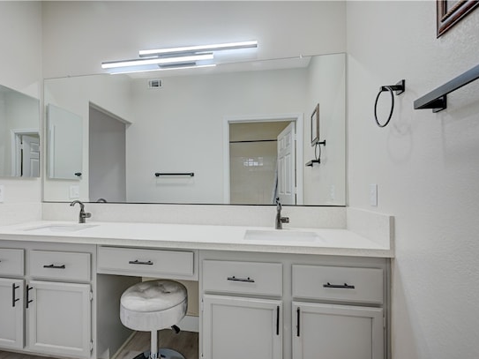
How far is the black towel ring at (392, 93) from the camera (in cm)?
112.6
